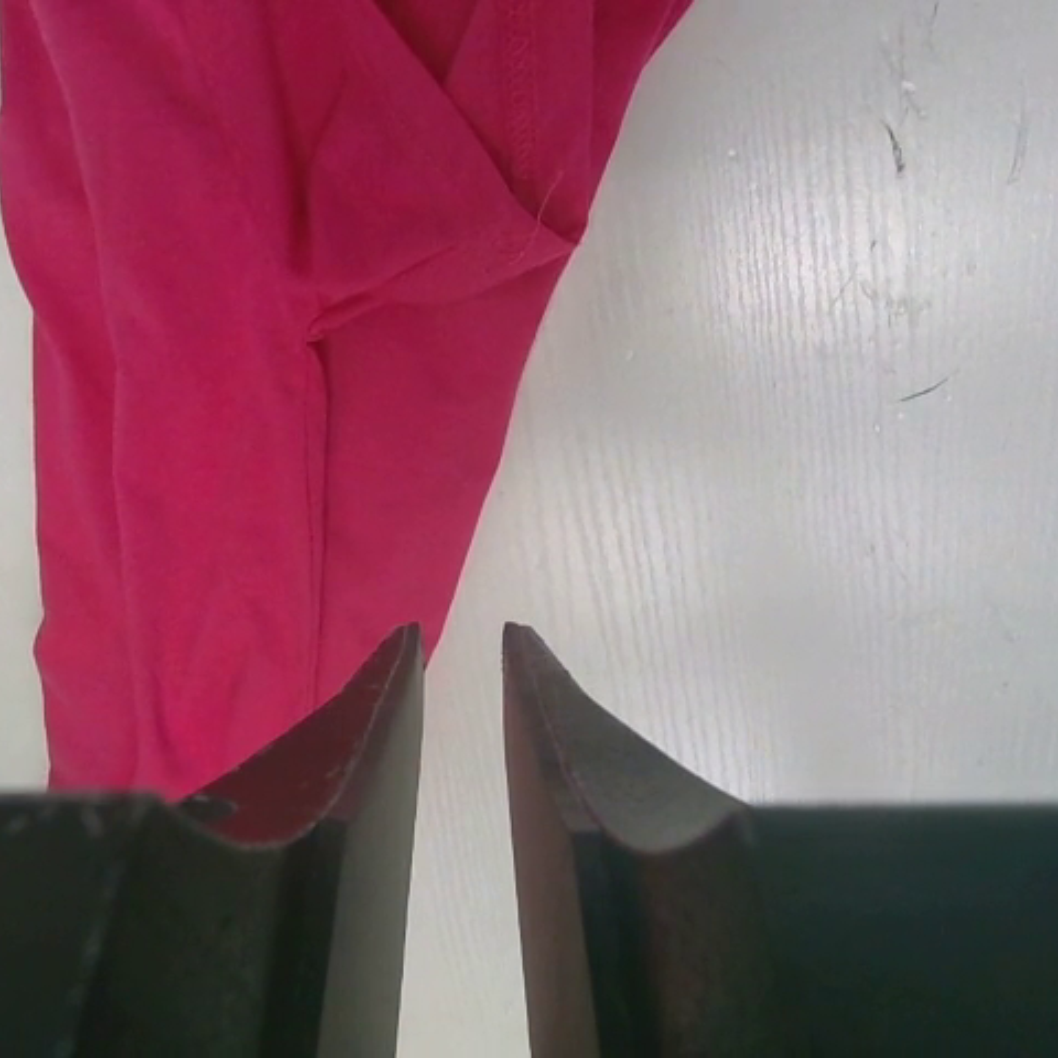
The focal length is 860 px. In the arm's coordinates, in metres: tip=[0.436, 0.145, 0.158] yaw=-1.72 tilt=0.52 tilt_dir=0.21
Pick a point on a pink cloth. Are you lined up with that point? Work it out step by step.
Pink cloth: at (296, 219)
Going straight down, the gripper lands at: (551, 426)
Offset right in the picture ≈ -0.069 m
Offset up in the picture ≈ 0.064 m
Picture right, in the arm's axes = (cos(yaw), sin(yaw)) = (cos(-1.72), sin(-1.72)) = (-0.149, -0.989)
Picture up, in the arm's axes = (-sin(yaw), cos(yaw)) = (0.989, -0.149)
Move = offset right × picture right + offset up × picture up = -0.069 × (-0.149, -0.989) + 0.064 × (0.989, -0.149) = (0.074, 0.059) m
Target = tip + move = (0.436, 0.145) + (0.074, 0.059) = (0.510, 0.204) m
Length of the move = √(0.074² + 0.059²) = 0.095 m
Lined up (within 0.02 m)? 0.095 ≥ 0.02, so no
